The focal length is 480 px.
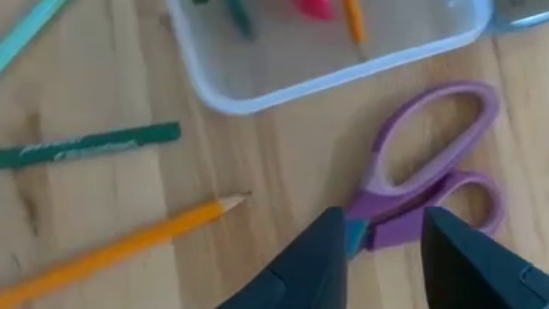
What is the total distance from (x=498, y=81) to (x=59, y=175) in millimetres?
212

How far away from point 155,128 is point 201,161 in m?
0.02

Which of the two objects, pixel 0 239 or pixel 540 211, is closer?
pixel 0 239

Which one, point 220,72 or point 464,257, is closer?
point 464,257

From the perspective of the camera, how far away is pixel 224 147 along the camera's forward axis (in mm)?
217

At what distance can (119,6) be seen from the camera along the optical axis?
22.0 centimetres

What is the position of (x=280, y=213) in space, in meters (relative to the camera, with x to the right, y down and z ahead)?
(0.003, 0.026, 0.216)

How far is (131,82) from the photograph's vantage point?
216 millimetres

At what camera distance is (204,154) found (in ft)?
0.71

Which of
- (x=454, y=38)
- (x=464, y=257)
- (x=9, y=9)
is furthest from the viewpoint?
(x=9, y=9)

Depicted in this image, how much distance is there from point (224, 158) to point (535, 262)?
16.2 cm

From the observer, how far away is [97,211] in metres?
0.21

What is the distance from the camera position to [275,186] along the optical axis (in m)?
0.22

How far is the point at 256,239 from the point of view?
0.21 meters

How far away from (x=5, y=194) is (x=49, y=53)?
0.199ft

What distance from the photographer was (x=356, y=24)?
0.23m

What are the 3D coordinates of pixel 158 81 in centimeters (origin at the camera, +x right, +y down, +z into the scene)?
(-5.0, -3.2, 21.7)

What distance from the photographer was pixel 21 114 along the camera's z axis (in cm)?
21.1

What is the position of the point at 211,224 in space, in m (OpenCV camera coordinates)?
(-0.026, 0.030, 0.213)

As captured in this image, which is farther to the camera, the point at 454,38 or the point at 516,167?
the point at 516,167

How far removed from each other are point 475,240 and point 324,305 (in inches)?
1.24

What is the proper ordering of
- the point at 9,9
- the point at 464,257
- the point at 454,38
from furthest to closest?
the point at 9,9, the point at 454,38, the point at 464,257

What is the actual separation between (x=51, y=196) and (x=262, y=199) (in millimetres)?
86
